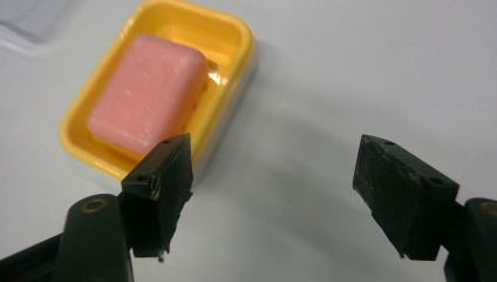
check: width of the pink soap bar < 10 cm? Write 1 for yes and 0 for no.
1
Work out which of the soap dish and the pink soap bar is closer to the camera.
The pink soap bar
